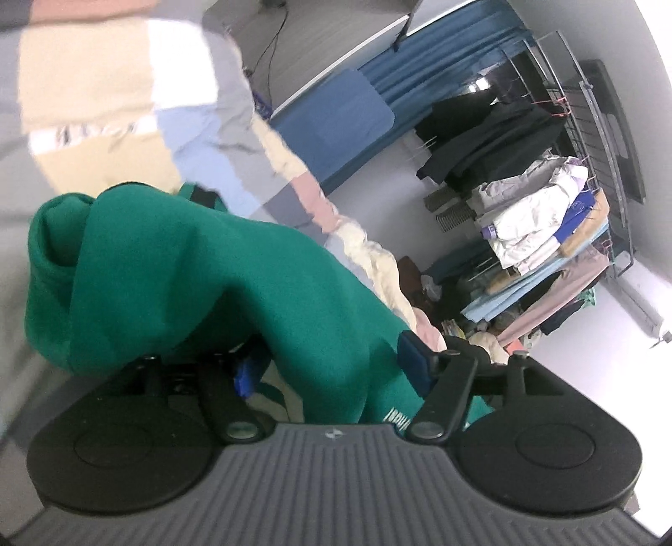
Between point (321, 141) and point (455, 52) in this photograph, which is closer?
point (321, 141)

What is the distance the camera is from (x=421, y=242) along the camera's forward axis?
8.853 ft

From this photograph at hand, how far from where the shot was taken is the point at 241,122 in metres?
0.649

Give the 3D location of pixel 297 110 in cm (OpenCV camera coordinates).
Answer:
(-18.1, -74.0, 136.6)

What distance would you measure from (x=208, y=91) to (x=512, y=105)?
1.537 metres

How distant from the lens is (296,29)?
45.31 inches

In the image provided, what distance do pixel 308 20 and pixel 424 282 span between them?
6.525 feet

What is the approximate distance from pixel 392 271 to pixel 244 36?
4.161 feet

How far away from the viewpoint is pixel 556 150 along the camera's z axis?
1.690 meters

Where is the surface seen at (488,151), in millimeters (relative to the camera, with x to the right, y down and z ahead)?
(757, -561, 1346)

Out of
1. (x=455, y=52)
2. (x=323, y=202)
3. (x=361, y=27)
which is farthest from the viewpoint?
(x=455, y=52)

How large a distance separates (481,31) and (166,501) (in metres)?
2.660

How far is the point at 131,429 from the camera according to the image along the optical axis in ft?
0.169

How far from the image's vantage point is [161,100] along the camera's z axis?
425 mm

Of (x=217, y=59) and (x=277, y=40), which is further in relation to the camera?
(x=277, y=40)

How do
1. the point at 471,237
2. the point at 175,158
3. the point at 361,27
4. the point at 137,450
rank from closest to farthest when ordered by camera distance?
1. the point at 137,450
2. the point at 175,158
3. the point at 361,27
4. the point at 471,237

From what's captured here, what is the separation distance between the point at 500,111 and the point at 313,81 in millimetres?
983

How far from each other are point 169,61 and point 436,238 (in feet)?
8.332

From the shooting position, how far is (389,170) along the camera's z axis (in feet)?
7.926

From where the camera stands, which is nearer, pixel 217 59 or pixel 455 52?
pixel 217 59

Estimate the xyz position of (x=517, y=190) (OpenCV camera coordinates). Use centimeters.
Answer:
(109.0, -44.8, 161.5)

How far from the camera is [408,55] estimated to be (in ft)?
5.985

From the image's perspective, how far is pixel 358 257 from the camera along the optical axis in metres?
0.859
